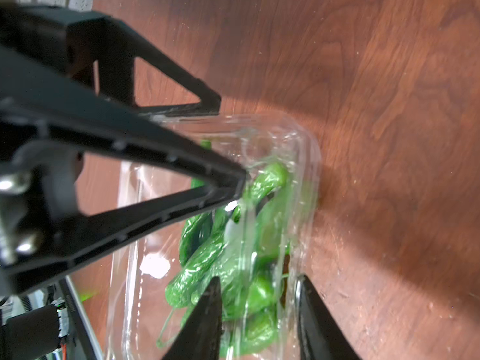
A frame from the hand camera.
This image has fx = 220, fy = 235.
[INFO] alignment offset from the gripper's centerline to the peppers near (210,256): left by 4 cm; down by 3 cm
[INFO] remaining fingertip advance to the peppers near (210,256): 4 cm
